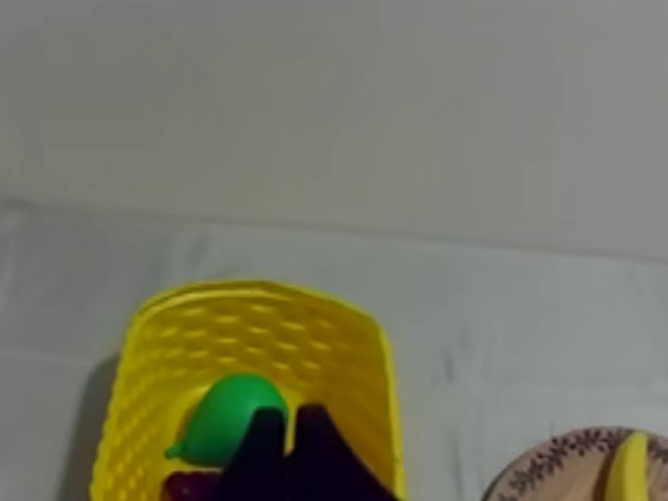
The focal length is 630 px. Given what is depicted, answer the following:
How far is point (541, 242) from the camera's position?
0.73 m

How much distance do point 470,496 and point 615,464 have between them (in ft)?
0.44

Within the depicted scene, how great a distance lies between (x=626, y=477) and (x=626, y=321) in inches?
9.51

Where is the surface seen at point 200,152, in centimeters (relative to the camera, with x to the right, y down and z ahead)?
(-14.3, -10.7, 65.7)

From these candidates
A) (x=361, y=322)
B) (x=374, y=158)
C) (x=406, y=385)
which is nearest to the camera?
(x=361, y=322)

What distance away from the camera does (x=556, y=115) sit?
637mm

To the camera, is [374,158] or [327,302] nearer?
[327,302]

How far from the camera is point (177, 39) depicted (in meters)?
0.58

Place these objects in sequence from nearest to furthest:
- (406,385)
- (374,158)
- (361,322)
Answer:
(361,322) → (406,385) → (374,158)

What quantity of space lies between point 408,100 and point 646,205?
0.34 metres

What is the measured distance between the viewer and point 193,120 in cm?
63.6

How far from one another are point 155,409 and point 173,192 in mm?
299

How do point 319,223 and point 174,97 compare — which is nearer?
point 174,97

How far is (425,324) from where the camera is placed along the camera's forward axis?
24.50 inches

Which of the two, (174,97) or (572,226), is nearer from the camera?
(174,97)

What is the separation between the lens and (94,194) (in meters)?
0.68

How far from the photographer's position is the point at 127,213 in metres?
0.69

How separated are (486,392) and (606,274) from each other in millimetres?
272

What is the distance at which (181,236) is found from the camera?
0.68 metres

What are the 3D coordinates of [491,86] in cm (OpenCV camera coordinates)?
(16.6, -17.0, 61.9)

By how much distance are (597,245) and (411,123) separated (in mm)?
298

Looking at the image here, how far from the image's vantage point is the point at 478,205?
70.5 centimetres

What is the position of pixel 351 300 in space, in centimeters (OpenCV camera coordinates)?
(1.8, 5.1, 63.4)
